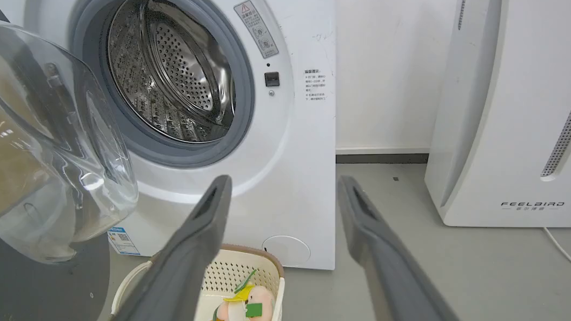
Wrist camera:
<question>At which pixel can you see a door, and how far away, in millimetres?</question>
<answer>(15, 311), 186 millimetres</answer>
